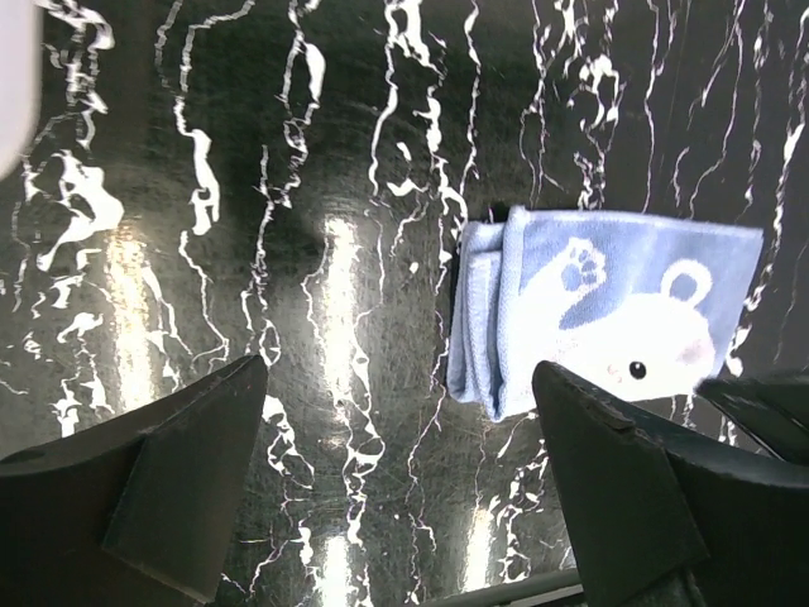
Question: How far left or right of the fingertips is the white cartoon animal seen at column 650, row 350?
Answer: For the white cartoon animal seen at column 650, row 350: 0.179 m to the right.

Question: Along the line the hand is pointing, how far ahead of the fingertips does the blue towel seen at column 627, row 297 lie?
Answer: Something like 0.145 m.

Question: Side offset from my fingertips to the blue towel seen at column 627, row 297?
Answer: Probably 0.154 m to the right.

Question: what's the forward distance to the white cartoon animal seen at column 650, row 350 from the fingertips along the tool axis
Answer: Approx. 0.127 m.

